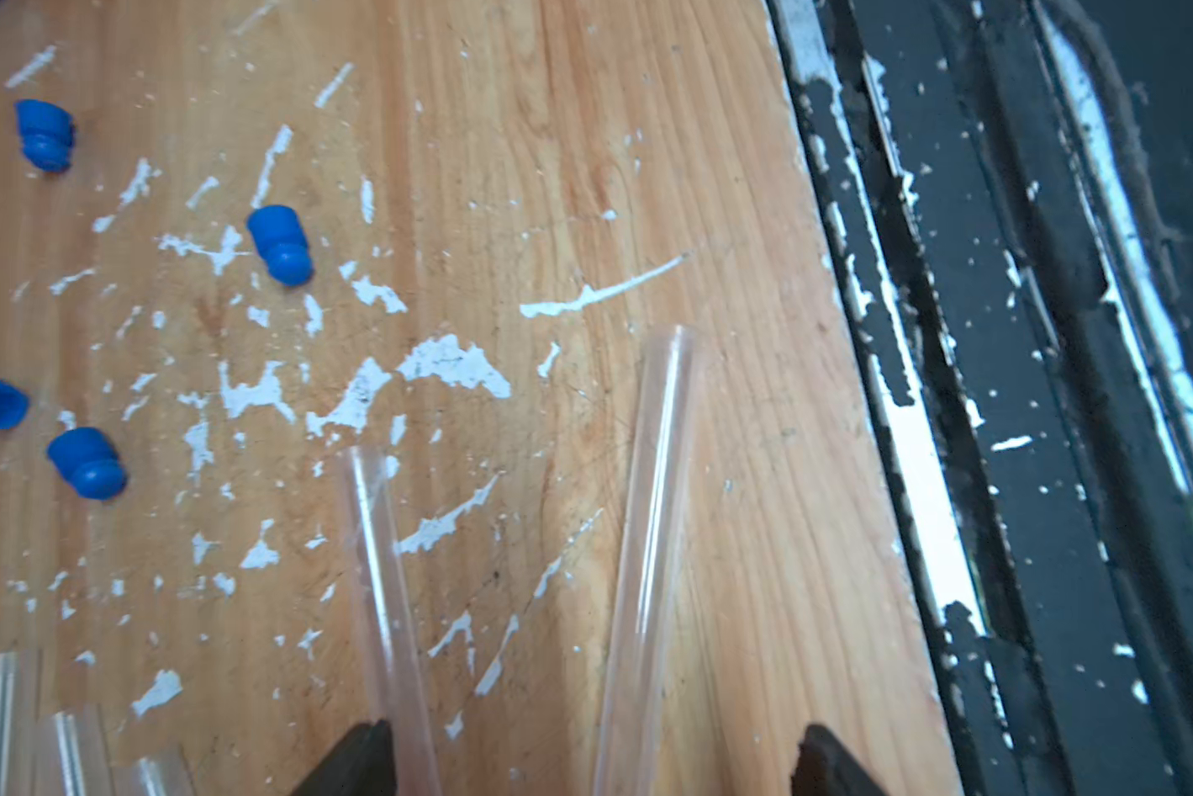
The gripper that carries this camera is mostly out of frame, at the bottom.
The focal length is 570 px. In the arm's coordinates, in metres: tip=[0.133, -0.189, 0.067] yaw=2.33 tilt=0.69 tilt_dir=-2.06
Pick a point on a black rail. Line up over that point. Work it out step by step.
Black rail: pixel (1090, 469)
Spot straight below the gripper: (651, 680)
Gap right in the picture ~ 0.105 m
Gap up in the picture ~ 0.049 m
Picture right, in the arm's axes = (cos(yaw), sin(yaw)) = (cos(2.33), sin(2.33)) = (-0.688, 0.725)
Picture up, in the arm's axes = (-sin(yaw), cos(yaw)) = (-0.725, -0.688)
Move = gap right * picture right + gap up * picture up = 0.105 * (-0.688, 0.725) + 0.049 * (-0.725, -0.688) = (-0.108, 0.042) m
Goal = tip + move = (0.133, -0.189) + (-0.108, 0.042) = (0.025, -0.147) m
Distance to move = sqrt((-0.108)**2 + 0.042**2) = 0.116 m
Lined up before the move (within 0.02 m)? 0.116 >= 0.02, so no
